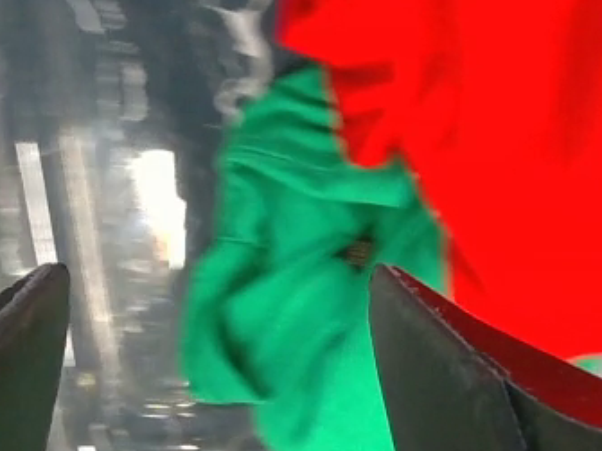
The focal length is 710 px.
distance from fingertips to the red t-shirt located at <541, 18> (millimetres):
157
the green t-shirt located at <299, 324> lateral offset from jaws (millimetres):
33 right
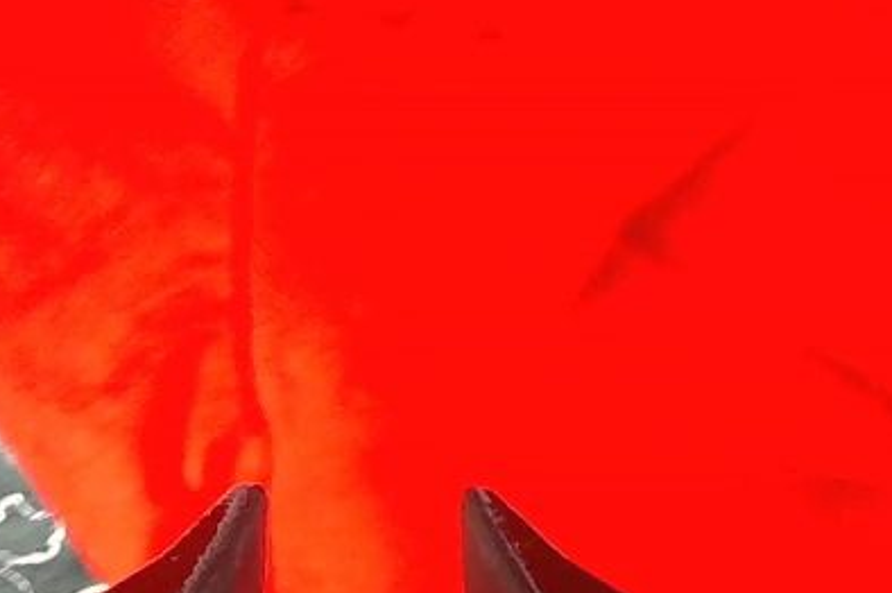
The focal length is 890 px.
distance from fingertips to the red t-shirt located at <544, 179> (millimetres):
80
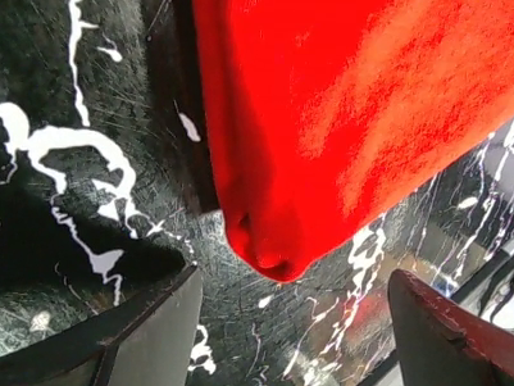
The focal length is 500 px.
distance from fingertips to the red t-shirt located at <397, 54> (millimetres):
70
